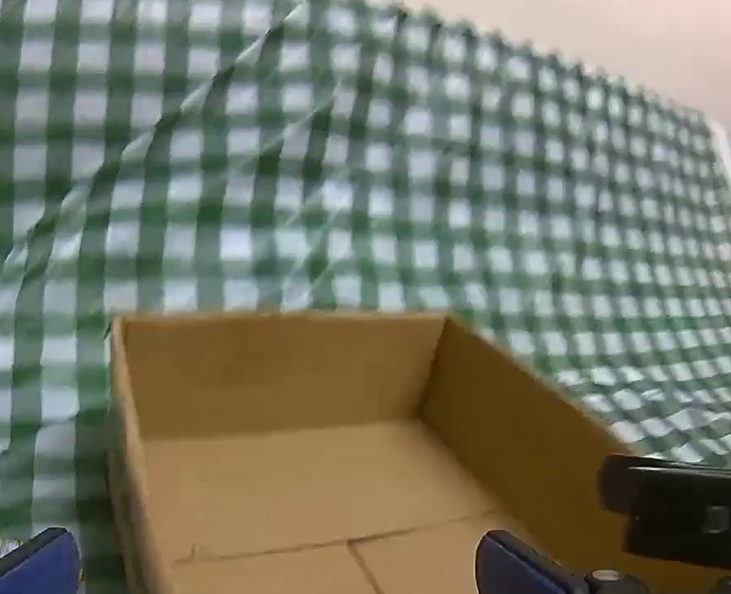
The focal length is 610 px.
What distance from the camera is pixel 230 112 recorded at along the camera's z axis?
25.43 inches

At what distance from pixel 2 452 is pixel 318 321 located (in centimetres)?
27.0

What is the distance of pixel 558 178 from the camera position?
34.70 inches

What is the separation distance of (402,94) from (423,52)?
0.077m

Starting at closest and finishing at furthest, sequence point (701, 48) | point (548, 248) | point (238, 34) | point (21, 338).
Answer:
point (21, 338) → point (238, 34) → point (548, 248) → point (701, 48)

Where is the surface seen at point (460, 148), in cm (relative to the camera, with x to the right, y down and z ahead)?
(12.8, -19.9, 79.6)

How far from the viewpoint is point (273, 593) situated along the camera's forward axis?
0.325 meters

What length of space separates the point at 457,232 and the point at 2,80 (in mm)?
567

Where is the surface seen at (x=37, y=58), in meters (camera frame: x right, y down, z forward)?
(-0.327, -0.262, 0.538)

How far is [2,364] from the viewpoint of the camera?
19.03 inches

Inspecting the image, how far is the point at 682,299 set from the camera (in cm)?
95.3

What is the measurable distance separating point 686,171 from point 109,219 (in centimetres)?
102.6

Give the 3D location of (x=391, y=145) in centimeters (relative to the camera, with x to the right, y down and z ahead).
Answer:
(3.5, -18.9, 74.8)

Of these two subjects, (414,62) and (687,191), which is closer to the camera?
(414,62)

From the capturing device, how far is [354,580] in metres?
0.349

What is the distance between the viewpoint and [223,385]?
0.449 meters

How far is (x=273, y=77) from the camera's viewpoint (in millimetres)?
667

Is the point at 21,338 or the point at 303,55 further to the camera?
the point at 303,55

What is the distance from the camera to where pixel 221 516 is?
14.95 inches

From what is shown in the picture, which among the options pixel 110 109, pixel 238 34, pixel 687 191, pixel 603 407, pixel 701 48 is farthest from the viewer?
pixel 701 48

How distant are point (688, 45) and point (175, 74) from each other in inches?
47.27

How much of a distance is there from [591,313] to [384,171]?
366mm
